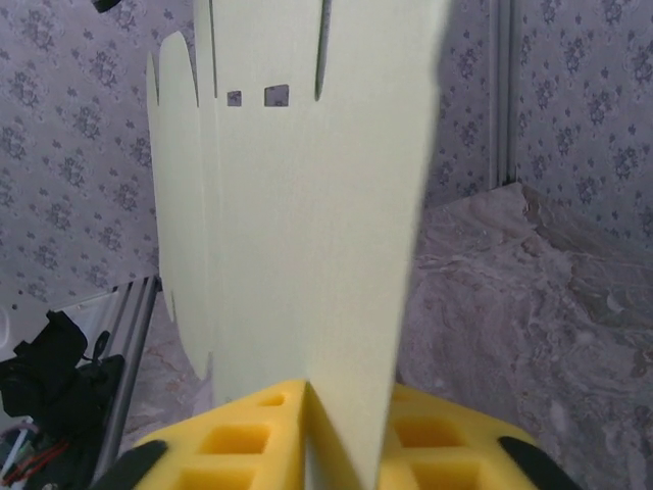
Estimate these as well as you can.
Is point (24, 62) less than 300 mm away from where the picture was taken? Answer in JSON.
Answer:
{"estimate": false}
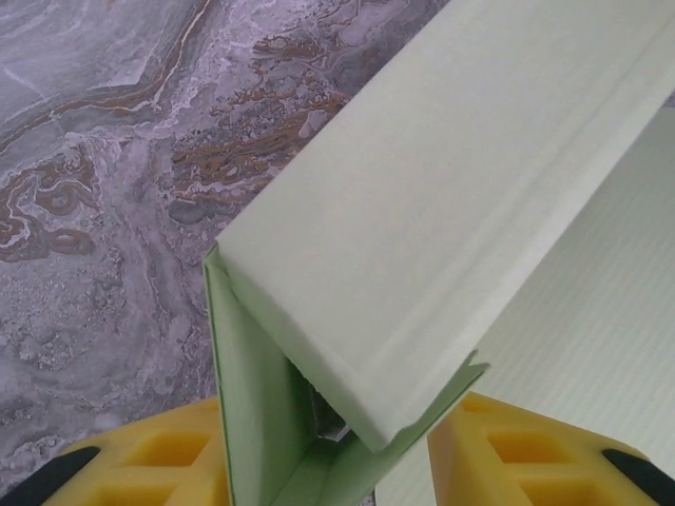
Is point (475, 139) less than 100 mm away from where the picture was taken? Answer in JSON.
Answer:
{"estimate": true}
